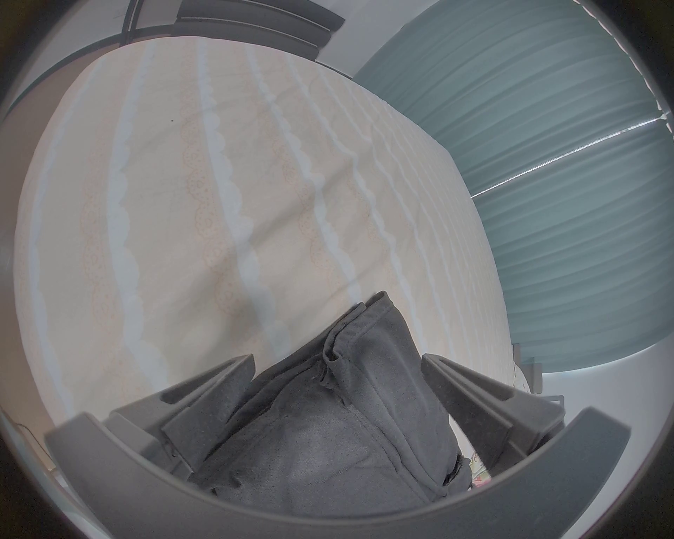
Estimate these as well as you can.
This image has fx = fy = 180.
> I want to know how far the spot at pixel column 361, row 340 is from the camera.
About 14.7 centimetres
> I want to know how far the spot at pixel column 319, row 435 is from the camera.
About 10.0 centimetres
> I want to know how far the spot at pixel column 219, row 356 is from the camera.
About 8.9 centimetres
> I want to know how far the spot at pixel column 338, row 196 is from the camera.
About 18.1 centimetres
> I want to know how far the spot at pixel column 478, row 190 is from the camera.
About 105.5 centimetres
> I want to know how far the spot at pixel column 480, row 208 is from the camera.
About 108.3 centimetres
